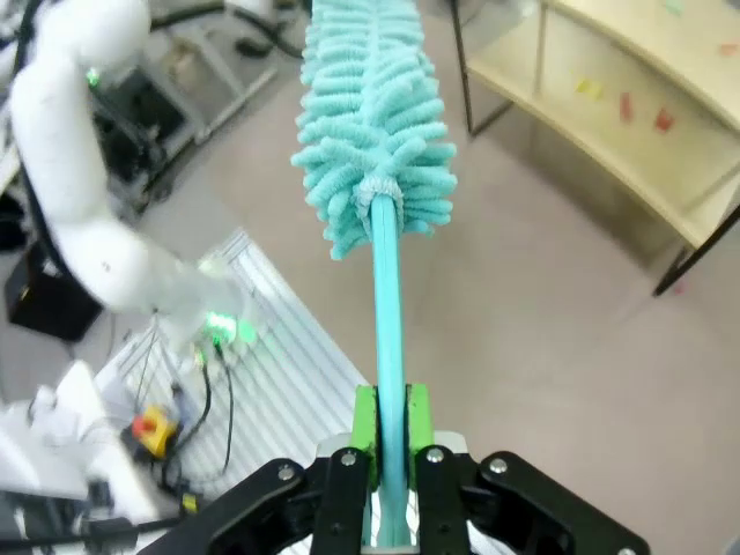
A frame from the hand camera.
Q1. Ranking the surface at (660, 520) and the surface at (156, 509) by distance from the camera, which comes out farther?
A1. the surface at (156, 509)

Q2. When you look at this picture and think about how far things are from the camera, which would you say is nearer, the surface at (126, 97) or the surface at (252, 154)?
A2. the surface at (252, 154)

Q3. Check which of the surface at (179, 534) and the surface at (13, 202) is farther from the camera.
A3. the surface at (13, 202)

Q4. How much distance separates the camera from the surface at (481, 229)?
A4. 62.0 cm

Q5. Find the distance between the surface at (252, 154) and the surface at (660, 520).
A5. 96.0 cm

